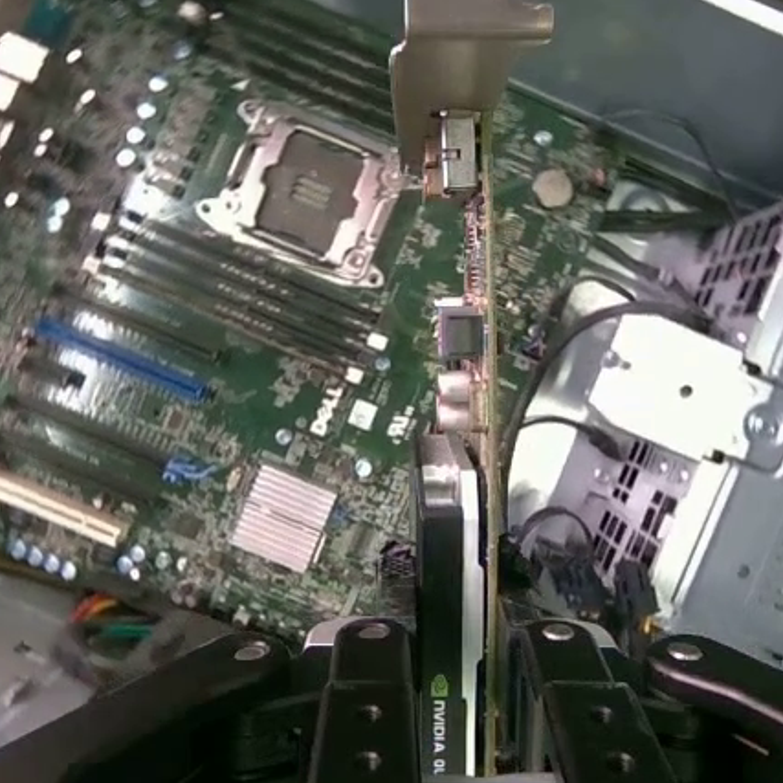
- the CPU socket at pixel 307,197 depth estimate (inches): 14.6
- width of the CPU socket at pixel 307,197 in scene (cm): 8.4
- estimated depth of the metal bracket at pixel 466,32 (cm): 11.7
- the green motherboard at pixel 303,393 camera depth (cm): 37.2
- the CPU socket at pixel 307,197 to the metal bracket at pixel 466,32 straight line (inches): 10.4
